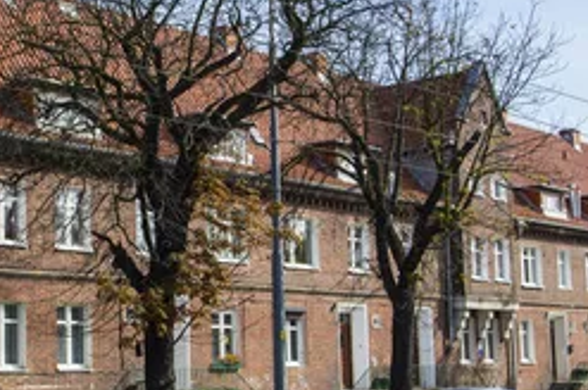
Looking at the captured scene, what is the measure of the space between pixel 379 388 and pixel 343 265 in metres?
4.06

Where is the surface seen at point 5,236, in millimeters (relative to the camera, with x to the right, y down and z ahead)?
(-6752, 977, 27911)

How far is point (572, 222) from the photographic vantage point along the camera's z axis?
5302cm

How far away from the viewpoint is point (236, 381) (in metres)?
33.4

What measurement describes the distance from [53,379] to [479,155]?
37.6 feet

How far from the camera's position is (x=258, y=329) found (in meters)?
34.9

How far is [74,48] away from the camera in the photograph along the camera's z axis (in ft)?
67.7

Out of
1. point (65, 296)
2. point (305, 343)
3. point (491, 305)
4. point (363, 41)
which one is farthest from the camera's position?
point (491, 305)

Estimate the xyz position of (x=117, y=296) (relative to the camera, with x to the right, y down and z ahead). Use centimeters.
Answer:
(-288, 166, 1964)

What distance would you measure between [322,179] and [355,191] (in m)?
1.39

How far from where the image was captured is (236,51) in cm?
2152

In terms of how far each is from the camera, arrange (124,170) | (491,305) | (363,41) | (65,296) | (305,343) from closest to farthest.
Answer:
(124,170) → (363,41) → (65,296) → (305,343) → (491,305)

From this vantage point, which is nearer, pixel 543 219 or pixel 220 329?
pixel 220 329

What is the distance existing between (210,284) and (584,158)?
139ft

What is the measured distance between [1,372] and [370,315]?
1589 cm

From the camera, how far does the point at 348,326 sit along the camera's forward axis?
39893 mm

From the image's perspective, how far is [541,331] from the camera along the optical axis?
4970 centimetres

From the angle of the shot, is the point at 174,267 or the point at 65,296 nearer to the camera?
the point at 174,267

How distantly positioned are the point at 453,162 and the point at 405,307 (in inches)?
142

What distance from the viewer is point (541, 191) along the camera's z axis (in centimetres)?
5187

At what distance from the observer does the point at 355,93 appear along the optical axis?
2680cm

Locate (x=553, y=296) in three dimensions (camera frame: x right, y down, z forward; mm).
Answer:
(10514, 4142, 50803)

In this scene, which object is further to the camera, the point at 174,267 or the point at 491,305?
the point at 491,305
